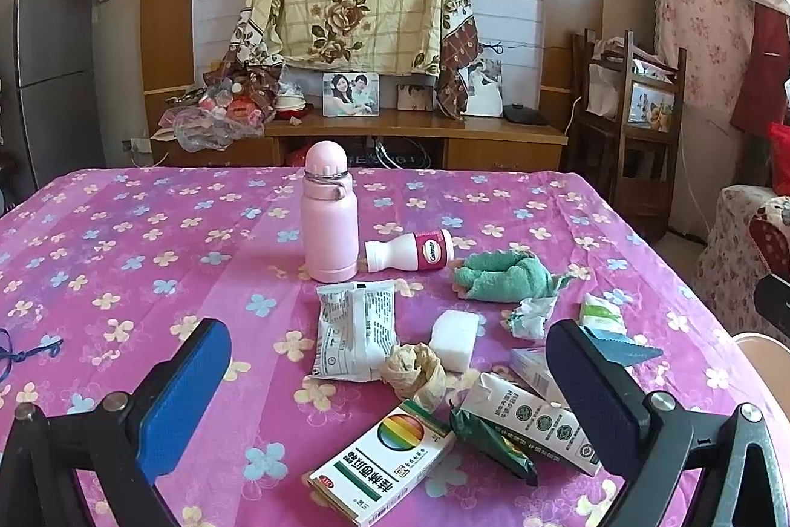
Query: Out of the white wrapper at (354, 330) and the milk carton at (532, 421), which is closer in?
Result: the milk carton
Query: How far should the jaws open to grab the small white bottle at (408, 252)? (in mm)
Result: Maybe 47 mm.
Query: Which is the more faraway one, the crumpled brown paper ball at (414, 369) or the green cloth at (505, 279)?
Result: I'd go with the green cloth.
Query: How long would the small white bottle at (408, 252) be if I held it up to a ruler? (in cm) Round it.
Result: It measures roughly 11 cm.
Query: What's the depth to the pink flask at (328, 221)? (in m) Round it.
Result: Depth: 0.41 m.
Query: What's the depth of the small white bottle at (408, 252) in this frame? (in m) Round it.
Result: I'd say 0.45 m.
